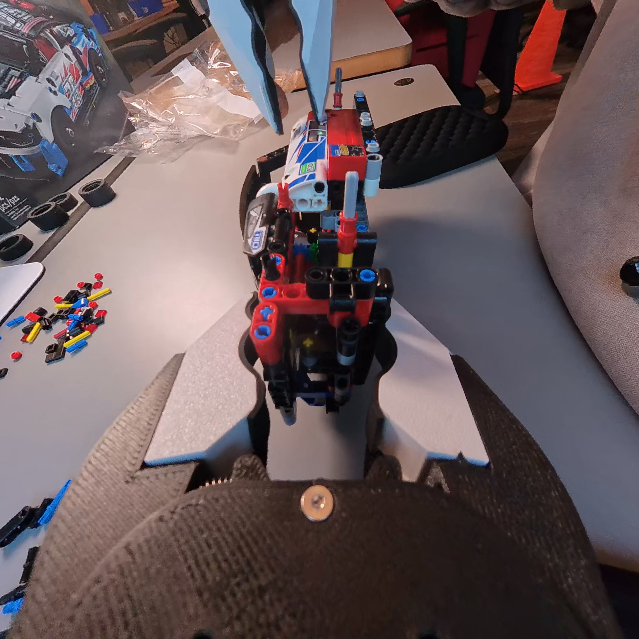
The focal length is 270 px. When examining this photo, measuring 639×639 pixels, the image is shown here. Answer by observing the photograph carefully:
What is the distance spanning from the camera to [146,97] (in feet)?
1.58

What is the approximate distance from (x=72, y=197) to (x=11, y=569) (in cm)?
49.7

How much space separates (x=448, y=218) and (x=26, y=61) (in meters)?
0.67

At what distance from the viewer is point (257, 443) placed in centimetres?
7.4

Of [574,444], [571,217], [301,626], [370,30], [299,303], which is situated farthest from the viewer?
[370,30]

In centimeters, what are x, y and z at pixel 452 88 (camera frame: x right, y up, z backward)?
(43.2, 75.4, -87.3)

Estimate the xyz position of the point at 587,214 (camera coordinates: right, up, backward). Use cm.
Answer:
(17.7, 7.0, -17.7)

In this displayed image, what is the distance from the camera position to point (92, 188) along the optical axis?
16.83 inches

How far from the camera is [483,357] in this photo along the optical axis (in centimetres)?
18.2

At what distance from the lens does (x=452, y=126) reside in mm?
330

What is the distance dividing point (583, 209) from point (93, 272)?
0.47 metres

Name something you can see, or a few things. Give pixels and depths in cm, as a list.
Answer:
- grey table (173, 242): 32.9 cm
- part-built Lego car (325, 301): 9.0 cm

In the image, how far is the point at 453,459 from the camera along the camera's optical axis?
6.2 centimetres

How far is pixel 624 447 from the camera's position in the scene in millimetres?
141

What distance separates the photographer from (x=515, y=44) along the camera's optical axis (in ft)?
2.70

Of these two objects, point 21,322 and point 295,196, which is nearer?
point 295,196

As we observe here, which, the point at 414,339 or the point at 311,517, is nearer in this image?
the point at 311,517

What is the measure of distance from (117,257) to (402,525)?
0.40m
